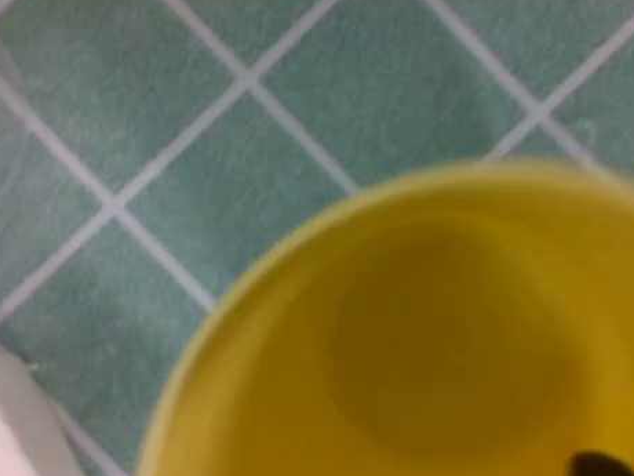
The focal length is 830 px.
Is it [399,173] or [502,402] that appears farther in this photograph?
[399,173]

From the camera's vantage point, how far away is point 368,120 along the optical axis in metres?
0.199

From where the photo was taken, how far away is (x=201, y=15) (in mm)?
201

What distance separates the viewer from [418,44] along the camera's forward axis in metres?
0.199

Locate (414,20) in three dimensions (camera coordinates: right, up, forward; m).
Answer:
(0.023, 0.051, 0.200)

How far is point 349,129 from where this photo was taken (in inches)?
7.81

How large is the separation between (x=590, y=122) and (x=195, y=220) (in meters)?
0.096

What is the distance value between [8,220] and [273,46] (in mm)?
74

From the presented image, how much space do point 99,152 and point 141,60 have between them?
24mm

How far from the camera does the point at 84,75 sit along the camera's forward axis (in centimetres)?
20.0

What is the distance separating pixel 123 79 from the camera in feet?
0.656

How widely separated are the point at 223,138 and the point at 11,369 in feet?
0.230

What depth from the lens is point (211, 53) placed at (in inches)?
7.88

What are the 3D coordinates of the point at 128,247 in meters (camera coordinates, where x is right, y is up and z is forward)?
(-0.044, -0.002, 0.197)

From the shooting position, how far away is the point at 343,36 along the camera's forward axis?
200 mm

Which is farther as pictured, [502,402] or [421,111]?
[421,111]

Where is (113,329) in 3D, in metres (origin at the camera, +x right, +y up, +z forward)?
(-0.048, -0.021, 0.196)

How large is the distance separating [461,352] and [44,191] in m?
0.103

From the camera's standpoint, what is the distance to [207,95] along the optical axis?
0.654 ft

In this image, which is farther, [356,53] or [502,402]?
[356,53]

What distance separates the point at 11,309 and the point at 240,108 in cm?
7.1
